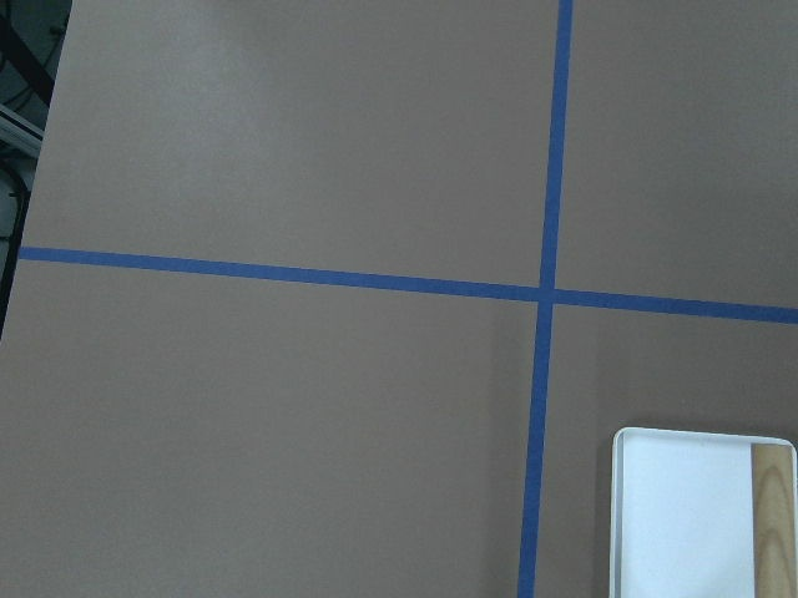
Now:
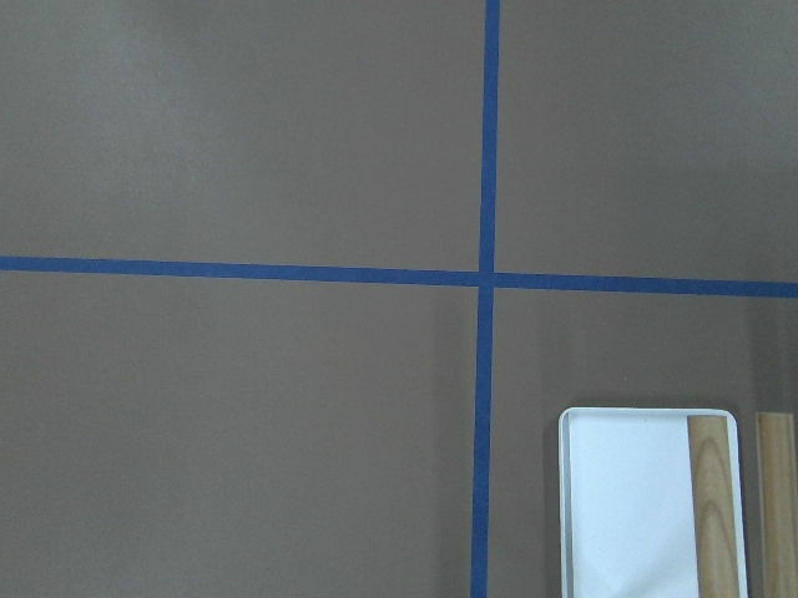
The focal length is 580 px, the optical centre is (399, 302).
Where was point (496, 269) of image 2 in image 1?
[557, 286]
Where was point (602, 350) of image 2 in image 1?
[661, 372]
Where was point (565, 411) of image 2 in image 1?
[620, 430]
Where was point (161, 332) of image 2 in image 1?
[230, 330]
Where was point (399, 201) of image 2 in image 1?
[463, 214]
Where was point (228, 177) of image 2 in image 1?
[300, 185]
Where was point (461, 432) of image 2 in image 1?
[515, 445]
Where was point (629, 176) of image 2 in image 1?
[695, 199]
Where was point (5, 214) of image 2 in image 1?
[92, 212]
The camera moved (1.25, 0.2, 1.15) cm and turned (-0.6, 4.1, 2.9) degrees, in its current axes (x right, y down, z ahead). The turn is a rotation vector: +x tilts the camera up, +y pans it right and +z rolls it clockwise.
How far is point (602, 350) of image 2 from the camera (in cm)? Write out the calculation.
Same point in image 1: (661, 372)
Lens distortion: small
Corrected for the turn = (661, 372) rotated by (0.6, -4.1, -2.9) degrees = (615, 352)
Shift in x = 615 − 602 = 13 px
Pixels from centre = 615 − 399 = 216 px
Depth = (focal length × move right − pixels from centre × move ahead) / shift = (580 × 1.25 − 216 × 1.15) / 13 = (725 − 248.4) / 13 = 476.6 / 13 = 36.7 cm
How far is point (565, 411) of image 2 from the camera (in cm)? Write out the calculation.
Same point in image 1: (620, 430)
Lens distortion: small
Corrected for the turn = (620, 430) rotated by (0.6, -4.1, -2.9) degrees = (579, 411)
Shift in x = 579 − 565 = 14 px
Pixels from centre = 579 − 399 = 180 px
Depth = (focal length × move right − pixels from centre × move ahead) / shift = (580 × 1.25 − 180 × 1.15) / 14 = (725 − 207) / 14 = 518 / 14 = 37.0 cm
